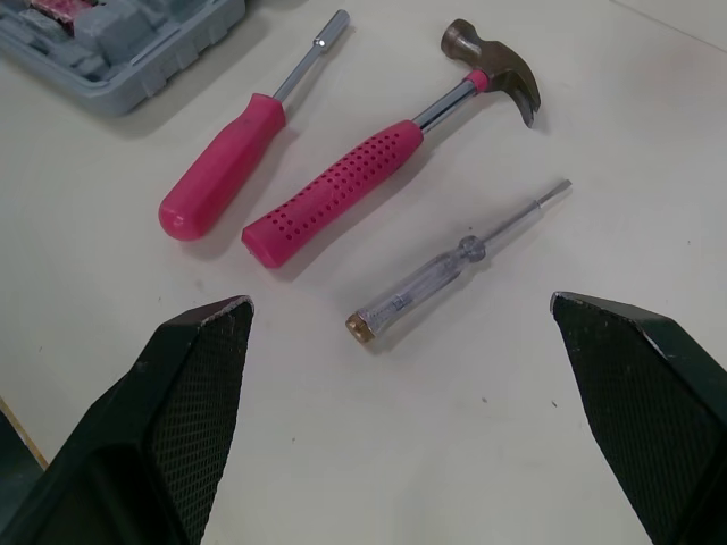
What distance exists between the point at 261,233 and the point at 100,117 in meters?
0.13

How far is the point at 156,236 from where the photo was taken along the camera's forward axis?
8.14 inches

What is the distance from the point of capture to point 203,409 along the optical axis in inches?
2.82

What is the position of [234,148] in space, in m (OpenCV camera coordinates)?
(-0.061, -0.060, 0.213)

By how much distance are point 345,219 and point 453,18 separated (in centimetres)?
15.6

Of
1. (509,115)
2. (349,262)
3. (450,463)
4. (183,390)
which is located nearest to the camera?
(183,390)

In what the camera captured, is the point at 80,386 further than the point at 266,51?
No

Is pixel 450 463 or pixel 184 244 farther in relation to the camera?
pixel 184 244

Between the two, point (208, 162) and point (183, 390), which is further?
point (208, 162)

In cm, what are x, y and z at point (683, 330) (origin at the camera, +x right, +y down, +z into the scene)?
(5.2, 1.0, 7.1)

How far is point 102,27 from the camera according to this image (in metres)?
0.24

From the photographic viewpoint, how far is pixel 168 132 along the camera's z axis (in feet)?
0.77

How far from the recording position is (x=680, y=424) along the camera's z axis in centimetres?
6.2

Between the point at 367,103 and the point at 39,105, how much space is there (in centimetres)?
17.9

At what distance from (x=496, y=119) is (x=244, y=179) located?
133mm

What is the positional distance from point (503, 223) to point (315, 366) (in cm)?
10.7

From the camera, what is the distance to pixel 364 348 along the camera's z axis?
18.2cm

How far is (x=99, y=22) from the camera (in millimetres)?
243

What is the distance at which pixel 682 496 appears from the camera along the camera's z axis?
6.2 centimetres

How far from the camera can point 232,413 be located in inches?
3.35

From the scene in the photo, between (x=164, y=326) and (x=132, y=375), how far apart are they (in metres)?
0.01

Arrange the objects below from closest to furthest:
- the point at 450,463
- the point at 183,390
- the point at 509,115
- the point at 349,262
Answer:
the point at 183,390
the point at 450,463
the point at 349,262
the point at 509,115

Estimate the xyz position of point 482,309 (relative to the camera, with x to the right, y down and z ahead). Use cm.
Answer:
(5.0, 1.6, 18.8)
